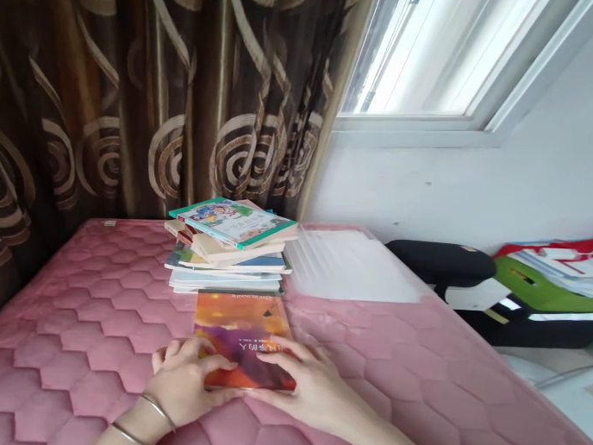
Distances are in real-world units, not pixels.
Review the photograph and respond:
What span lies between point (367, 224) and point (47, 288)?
41.21 inches

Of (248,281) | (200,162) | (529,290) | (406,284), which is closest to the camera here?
(248,281)

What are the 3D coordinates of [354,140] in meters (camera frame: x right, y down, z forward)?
(0.143, -0.306, 0.936)

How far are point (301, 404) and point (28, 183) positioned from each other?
648 millimetres

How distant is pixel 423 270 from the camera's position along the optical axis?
1043 millimetres

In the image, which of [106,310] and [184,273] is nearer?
[106,310]

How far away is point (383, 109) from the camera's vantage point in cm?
134.6

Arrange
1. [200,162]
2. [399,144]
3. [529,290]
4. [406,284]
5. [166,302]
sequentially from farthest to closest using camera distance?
1. [529,290]
2. [399,144]
3. [200,162]
4. [406,284]
5. [166,302]

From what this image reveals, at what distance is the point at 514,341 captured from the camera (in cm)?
144.4

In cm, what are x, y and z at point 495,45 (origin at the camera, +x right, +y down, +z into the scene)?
(47.9, -61.1, 103.9)

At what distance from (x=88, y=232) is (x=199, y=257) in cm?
39.5

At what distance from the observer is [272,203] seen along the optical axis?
848 millimetres

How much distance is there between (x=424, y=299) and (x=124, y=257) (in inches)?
24.22

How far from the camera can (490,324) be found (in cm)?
140.9

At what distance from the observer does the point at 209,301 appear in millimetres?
440

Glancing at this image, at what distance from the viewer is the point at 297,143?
0.727 metres

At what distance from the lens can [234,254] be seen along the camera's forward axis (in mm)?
451

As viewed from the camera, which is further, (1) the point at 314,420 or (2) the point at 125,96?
(2) the point at 125,96

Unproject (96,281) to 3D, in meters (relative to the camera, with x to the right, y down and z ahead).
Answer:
(-0.392, 0.155, 0.443)

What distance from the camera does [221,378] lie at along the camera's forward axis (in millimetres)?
316

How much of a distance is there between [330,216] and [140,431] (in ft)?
3.146

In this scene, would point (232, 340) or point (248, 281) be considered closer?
point (232, 340)

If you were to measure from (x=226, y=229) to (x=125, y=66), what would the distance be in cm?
51.1
